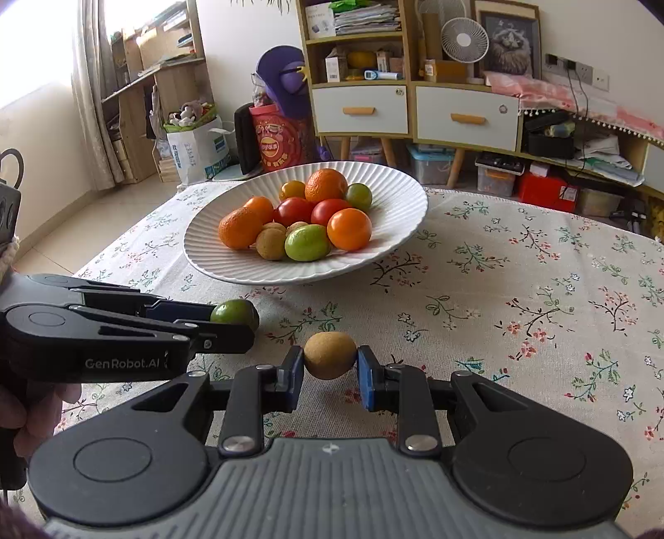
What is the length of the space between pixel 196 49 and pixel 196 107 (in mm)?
430

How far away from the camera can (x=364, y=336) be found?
0.188 metres

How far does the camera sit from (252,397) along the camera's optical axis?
0.075 meters

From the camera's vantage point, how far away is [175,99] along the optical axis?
52.20 inches

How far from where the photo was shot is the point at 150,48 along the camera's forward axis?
1.409 metres

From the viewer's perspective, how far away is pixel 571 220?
0.853ft

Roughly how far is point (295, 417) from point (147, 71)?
1832 millimetres

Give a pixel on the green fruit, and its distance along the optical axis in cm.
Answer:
(233, 311), 18.3 cm

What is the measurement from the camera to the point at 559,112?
26.22 inches

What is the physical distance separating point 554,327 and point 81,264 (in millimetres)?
1495

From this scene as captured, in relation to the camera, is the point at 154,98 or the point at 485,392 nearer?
the point at 485,392

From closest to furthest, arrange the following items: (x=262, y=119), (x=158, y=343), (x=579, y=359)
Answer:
(x=158, y=343) < (x=579, y=359) < (x=262, y=119)

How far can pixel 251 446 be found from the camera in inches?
2.16

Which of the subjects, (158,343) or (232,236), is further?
(232,236)

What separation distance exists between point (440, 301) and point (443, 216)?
0.392 feet

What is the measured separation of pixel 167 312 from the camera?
17.8 centimetres

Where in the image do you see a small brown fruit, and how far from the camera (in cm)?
(329, 354), 12.7 cm

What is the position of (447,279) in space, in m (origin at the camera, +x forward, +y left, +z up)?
(0.221, -0.089, 0.002)

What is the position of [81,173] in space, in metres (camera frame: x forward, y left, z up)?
(1.606, 1.807, 0.793)
